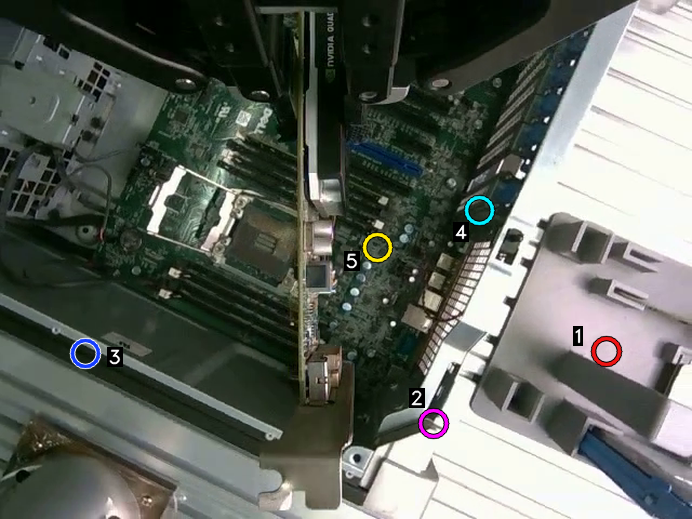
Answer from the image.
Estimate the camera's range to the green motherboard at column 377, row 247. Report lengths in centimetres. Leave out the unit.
38.8
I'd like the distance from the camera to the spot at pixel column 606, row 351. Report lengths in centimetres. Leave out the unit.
39.7
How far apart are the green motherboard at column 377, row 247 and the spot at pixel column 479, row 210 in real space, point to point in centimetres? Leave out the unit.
11.6
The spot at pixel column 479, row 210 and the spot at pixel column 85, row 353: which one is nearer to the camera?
spot at pixel column 85, row 353
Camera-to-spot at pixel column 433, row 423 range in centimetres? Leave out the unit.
25.1
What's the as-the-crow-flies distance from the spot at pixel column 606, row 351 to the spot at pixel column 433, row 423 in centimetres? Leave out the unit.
24.2
